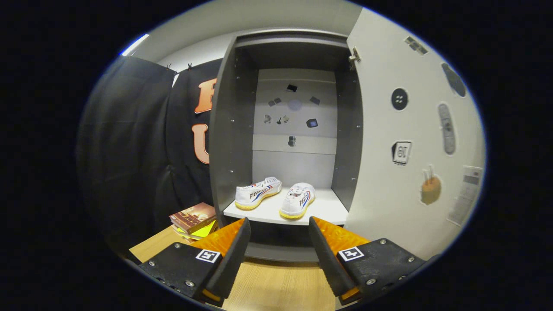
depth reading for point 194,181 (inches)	33.1
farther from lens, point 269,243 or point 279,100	point 279,100
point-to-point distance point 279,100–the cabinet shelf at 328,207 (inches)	19.8
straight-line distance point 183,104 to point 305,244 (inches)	46.3
